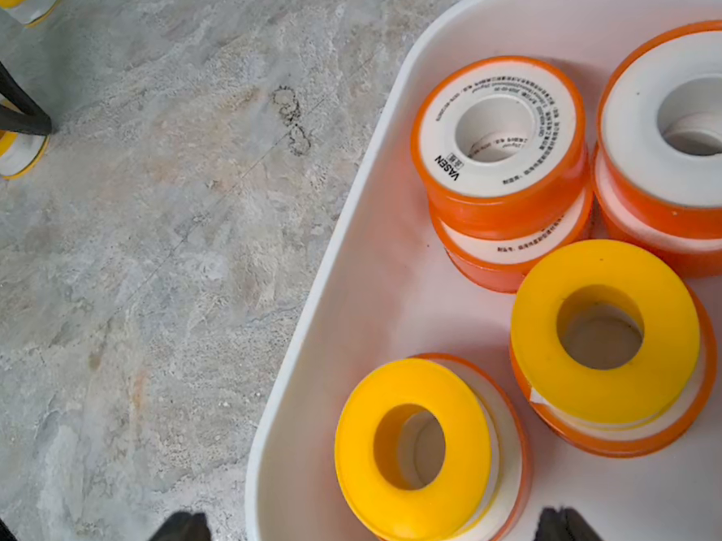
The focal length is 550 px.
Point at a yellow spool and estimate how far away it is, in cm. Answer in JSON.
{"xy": [590, 275], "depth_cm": 18.9}
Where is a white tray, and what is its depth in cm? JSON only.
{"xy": [715, 512], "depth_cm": 18.9}
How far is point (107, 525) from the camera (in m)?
0.287
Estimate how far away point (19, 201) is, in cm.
42.2
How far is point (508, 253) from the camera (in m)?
0.226
